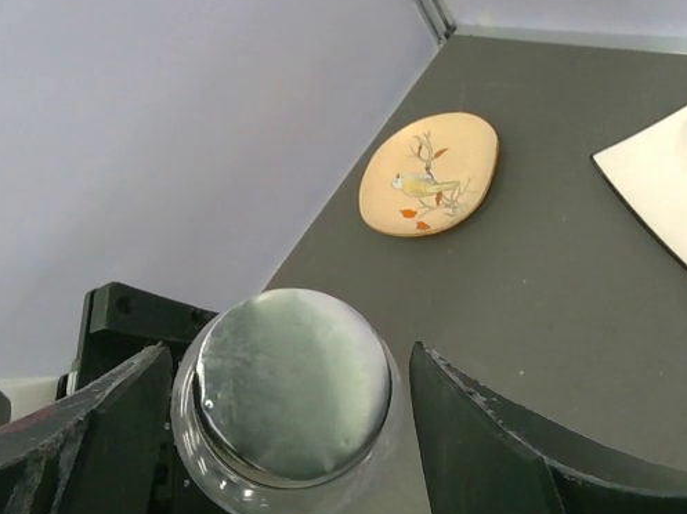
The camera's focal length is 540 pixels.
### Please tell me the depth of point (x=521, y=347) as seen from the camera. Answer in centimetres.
58.5 cm

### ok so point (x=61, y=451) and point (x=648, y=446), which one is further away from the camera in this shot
point (x=648, y=446)

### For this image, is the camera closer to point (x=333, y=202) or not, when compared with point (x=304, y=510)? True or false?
false

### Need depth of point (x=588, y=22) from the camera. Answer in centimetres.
76.1 cm

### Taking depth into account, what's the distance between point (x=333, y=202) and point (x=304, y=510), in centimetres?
72.8 cm

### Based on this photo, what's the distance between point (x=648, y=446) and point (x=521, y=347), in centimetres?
14.7 cm

